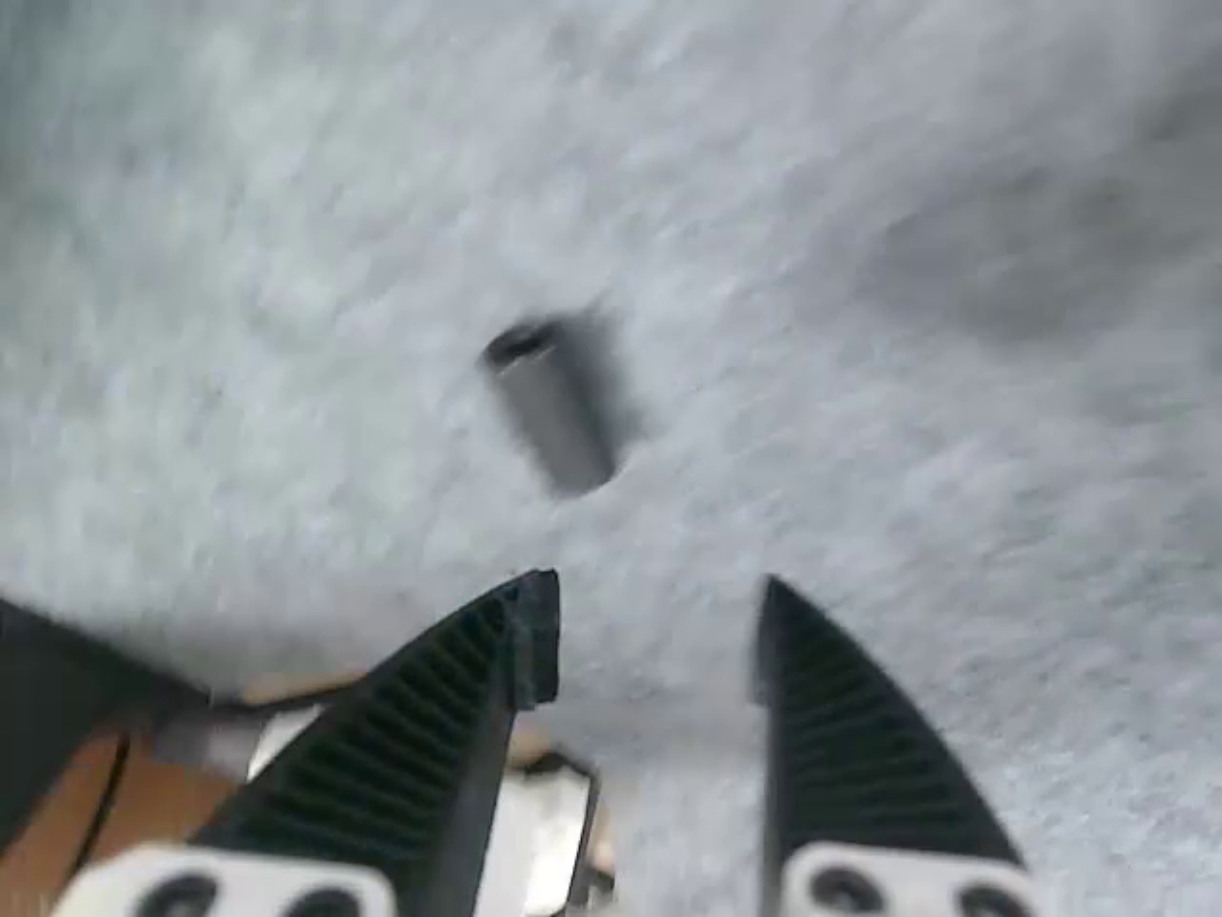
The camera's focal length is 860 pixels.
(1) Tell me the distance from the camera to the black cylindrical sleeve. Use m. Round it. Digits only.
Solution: 0.17
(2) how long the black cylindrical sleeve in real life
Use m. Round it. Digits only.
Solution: 0.04
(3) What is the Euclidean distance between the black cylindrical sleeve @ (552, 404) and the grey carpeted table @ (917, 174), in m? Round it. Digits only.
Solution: 0.08
